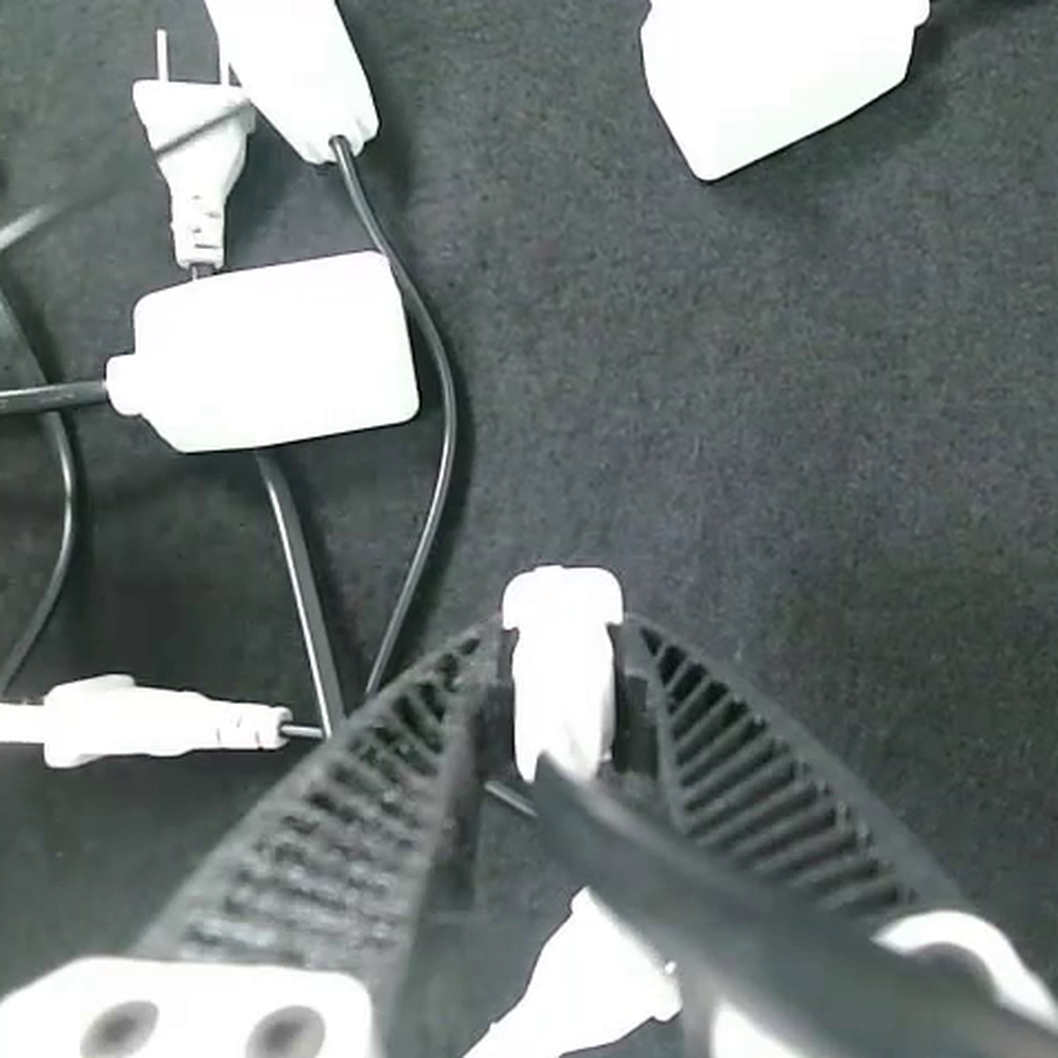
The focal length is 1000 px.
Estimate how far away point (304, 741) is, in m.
0.190
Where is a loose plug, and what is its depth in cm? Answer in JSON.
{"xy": [187, 147], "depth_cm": 21.7}
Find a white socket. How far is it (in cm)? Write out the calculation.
Location: (271, 349)
Opposite edges: (107, 382), (409, 334)
Span in the image = sqrt((409 - 107)^2 + (382 - 334)^2) = 306 px
Physical span ≈ 5.6 cm
Distance = focal length * physical span / span in the image = 1000 * 5.6 / 306 = 18.3 cm
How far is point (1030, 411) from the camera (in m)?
0.188
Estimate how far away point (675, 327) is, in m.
0.203
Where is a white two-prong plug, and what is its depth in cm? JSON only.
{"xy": [564, 657], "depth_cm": 12.3}
